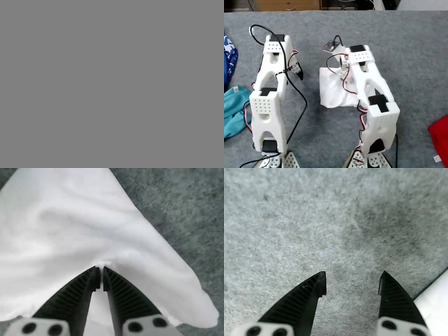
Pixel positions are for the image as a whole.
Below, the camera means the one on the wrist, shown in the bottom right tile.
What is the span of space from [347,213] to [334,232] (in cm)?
1.9

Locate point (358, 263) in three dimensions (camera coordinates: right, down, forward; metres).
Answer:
(0.025, 0.012, 0.145)

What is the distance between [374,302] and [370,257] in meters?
0.067

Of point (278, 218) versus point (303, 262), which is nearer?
point (278, 218)

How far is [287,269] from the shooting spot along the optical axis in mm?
159

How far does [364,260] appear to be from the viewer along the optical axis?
0.143 metres

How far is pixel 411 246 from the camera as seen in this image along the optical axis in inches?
5.11

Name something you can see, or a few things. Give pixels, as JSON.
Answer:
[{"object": "white shirt", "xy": [435, 302]}]

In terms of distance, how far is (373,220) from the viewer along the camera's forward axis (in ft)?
0.389

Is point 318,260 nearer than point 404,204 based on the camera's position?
No

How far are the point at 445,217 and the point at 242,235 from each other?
15.9 centimetres

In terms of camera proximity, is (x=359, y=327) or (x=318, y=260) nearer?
(x=318, y=260)

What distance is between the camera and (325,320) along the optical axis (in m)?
0.216

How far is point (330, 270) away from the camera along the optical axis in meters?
0.154

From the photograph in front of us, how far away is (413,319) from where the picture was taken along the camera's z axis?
0.255ft

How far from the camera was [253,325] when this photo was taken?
7.3 cm

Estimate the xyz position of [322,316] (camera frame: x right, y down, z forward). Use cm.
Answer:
(-1.2, 8.8, 21.0)

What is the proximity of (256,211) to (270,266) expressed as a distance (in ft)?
0.193
